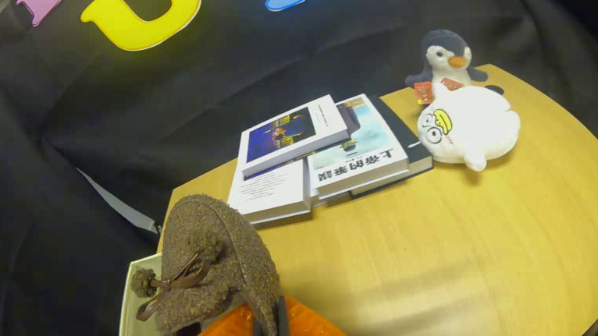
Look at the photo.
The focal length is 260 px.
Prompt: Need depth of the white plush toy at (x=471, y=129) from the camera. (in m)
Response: 0.344

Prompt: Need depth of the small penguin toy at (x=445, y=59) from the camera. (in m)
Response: 0.382

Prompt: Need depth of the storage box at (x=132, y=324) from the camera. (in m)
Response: 0.248

